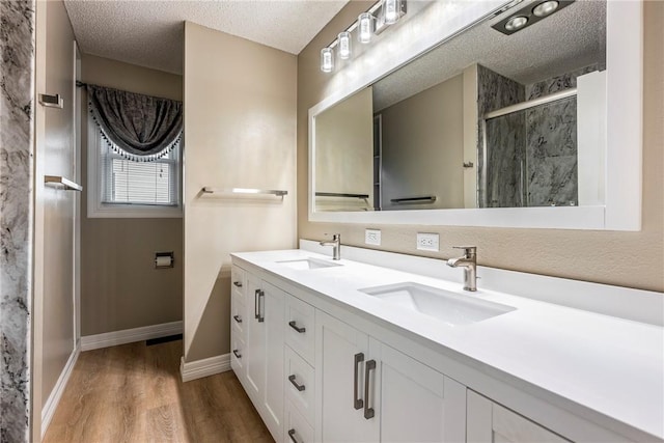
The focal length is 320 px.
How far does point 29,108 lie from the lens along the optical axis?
3.75ft

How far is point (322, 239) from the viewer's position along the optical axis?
2279 millimetres

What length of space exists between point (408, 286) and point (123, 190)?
268 centimetres

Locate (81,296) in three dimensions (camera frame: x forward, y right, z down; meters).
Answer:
(2.65, -2.07, 0.62)

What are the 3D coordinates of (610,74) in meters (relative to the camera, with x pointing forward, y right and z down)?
(0.88, 0.76, -0.40)

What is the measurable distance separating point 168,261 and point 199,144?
4.28 ft

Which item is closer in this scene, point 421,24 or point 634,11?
point 634,11

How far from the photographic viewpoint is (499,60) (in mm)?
1213

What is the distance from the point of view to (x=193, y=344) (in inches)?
87.6

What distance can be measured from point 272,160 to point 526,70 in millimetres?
1798

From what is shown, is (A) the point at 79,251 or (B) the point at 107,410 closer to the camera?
(B) the point at 107,410

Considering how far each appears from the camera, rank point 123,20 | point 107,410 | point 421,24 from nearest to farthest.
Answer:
1. point 421,24
2. point 107,410
3. point 123,20

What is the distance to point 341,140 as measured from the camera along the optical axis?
2119 millimetres

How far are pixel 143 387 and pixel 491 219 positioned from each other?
2.29m

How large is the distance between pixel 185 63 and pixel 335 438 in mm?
2344

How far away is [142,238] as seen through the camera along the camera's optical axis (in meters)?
2.87

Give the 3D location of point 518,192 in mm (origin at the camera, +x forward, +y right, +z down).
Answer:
(1110, 644, -100)

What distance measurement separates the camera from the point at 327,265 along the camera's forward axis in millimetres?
1908

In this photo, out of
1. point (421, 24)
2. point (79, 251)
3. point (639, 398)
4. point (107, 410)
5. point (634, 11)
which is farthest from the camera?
point (79, 251)

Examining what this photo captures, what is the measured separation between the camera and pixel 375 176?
1820 mm

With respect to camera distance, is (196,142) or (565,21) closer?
(565,21)

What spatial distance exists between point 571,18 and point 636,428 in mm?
1120

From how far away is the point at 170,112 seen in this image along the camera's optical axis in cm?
292
